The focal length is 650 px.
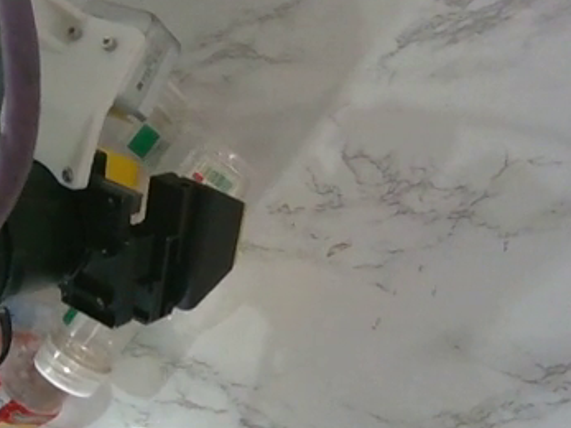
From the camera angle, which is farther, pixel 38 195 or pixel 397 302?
pixel 397 302

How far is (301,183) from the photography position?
395 millimetres

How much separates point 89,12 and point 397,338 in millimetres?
219

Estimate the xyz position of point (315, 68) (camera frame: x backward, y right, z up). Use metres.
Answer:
(-0.420, 0.019, 0.093)

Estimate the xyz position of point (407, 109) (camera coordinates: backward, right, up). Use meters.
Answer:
(-0.389, 0.072, 0.062)

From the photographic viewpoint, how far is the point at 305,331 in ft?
1.19

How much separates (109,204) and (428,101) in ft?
0.68

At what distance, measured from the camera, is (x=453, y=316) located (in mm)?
340

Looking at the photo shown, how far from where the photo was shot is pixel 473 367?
1.077 feet

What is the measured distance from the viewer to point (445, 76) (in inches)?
15.29

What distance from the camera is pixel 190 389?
1.227 feet

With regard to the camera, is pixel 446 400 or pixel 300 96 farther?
pixel 300 96

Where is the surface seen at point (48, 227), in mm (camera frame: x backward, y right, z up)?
(-253, -94, -6)

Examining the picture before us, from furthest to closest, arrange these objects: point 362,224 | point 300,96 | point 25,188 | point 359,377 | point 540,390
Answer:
point 300,96
point 362,224
point 359,377
point 540,390
point 25,188

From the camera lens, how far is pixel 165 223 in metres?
0.28

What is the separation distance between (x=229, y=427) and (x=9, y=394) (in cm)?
12.4

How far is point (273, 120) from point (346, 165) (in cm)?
6.0

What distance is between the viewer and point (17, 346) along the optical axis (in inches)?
14.59

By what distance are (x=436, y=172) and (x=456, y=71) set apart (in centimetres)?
6.4

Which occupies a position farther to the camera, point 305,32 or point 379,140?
point 305,32

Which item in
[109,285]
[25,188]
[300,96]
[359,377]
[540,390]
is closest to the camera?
[25,188]

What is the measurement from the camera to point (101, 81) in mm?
254

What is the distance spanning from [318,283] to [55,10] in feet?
0.65
